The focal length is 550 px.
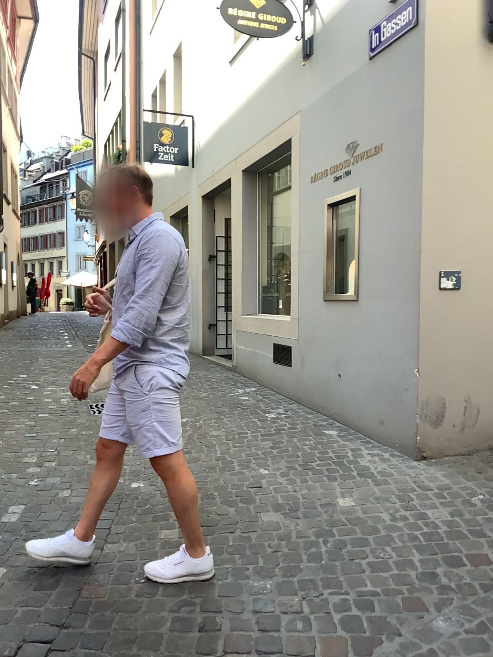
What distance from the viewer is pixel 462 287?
3500 millimetres

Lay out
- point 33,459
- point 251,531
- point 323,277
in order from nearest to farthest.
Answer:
1. point 251,531
2. point 33,459
3. point 323,277

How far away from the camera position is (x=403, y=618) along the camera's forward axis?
1.99 m

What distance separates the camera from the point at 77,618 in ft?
6.62

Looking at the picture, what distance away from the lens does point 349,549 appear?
2447 millimetres

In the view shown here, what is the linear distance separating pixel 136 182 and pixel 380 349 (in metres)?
2.32

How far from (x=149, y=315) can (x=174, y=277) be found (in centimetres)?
20

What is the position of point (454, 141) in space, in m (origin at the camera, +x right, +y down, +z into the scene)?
(1.31, -1.17, 3.45)

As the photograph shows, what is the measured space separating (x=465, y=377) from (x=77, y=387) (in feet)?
8.35

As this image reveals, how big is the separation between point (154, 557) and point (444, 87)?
125 inches

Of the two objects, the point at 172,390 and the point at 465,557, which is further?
the point at 465,557

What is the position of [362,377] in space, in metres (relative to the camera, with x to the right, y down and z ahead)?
(0.86, 0.38, 4.10)

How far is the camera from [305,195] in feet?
16.0

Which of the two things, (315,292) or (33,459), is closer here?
(33,459)

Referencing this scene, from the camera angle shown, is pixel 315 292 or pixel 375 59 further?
pixel 315 292

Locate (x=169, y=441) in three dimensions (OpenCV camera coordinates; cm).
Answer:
(-31, 46, 216)

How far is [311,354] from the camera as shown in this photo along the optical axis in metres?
4.86

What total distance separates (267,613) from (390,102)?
10.5ft

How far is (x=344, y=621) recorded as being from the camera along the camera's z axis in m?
1.97

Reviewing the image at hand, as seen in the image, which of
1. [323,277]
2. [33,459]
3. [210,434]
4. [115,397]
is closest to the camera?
[115,397]

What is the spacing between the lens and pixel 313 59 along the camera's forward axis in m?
4.74

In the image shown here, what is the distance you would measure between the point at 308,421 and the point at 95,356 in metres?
2.78

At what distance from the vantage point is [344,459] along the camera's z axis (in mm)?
3555
